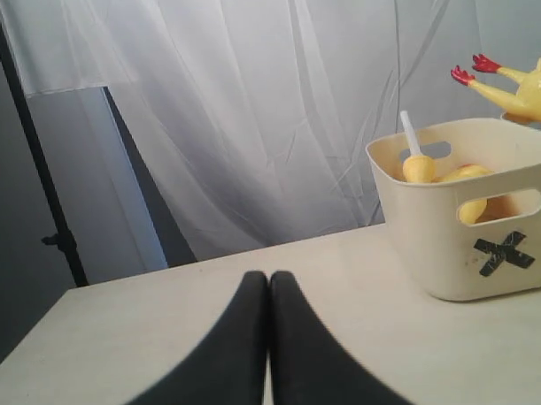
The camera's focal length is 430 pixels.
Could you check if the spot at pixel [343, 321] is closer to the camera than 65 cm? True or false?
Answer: true
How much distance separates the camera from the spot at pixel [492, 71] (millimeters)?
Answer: About 663 mm.
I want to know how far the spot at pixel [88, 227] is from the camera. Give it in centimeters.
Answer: Looks like 107.6 cm.
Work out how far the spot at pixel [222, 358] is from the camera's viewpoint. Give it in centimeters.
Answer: About 7.6 cm from the camera.
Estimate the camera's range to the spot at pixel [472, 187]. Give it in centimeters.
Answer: About 40.5 cm from the camera.
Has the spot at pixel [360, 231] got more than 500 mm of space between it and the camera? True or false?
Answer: true
